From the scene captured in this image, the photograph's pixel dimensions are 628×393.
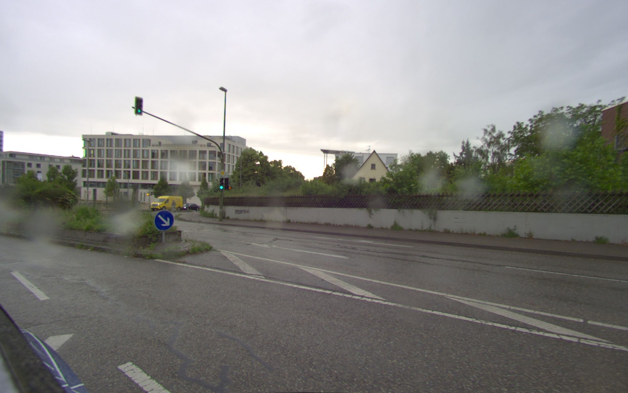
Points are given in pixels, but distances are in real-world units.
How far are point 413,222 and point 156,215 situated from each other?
10745 millimetres

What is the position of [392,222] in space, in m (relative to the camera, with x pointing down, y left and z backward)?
(1.26, -4.02, -15.65)

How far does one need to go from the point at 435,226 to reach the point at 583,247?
509 cm

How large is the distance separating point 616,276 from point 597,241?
1127 millimetres

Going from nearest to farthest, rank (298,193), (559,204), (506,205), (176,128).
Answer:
(559,204) → (506,205) → (176,128) → (298,193)

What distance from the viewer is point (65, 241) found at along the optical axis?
1076 cm

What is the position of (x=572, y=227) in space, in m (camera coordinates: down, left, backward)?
(1.06, -8.93, -11.06)

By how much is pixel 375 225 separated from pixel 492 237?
5.37 meters

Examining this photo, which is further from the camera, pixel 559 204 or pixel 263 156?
pixel 263 156

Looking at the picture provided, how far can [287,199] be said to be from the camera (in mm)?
20957

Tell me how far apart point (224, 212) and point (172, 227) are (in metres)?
16.7

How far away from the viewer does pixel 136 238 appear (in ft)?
30.2

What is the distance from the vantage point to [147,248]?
9.21m

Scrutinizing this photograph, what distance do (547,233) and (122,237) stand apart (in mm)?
14089

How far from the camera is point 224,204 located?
86.4ft

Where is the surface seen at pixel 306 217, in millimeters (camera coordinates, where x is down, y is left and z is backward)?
(1275, 125, -19572)

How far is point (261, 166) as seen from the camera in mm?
57430

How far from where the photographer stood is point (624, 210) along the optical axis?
1030cm

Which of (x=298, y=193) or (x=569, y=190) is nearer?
(x=569, y=190)

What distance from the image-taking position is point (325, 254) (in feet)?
60.6

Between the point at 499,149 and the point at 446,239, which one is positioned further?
the point at 499,149

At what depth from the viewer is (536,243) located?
1067 cm

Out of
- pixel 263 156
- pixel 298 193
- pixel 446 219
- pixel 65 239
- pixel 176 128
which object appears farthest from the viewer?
pixel 263 156
